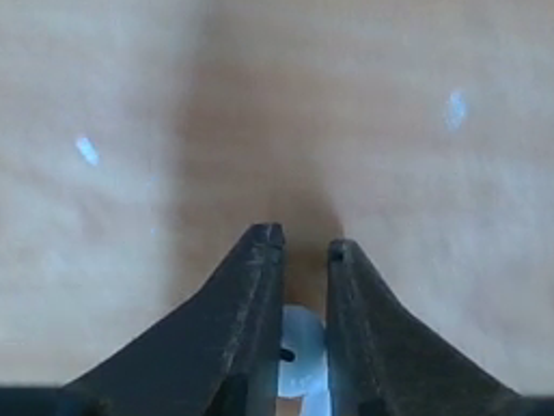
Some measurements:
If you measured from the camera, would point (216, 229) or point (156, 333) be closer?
point (156, 333)
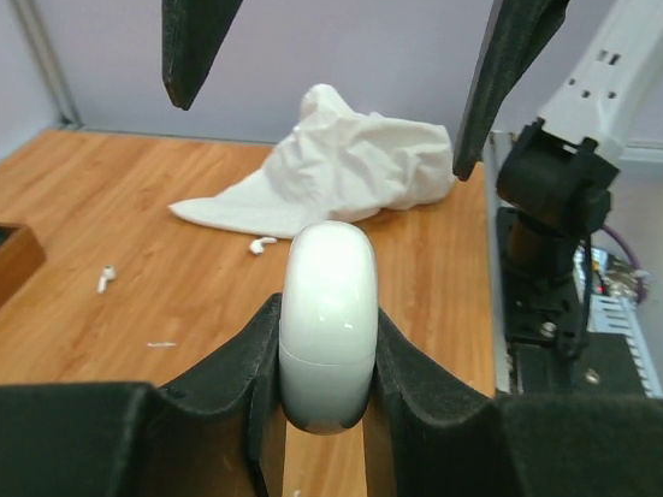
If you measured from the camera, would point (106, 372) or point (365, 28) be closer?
point (106, 372)
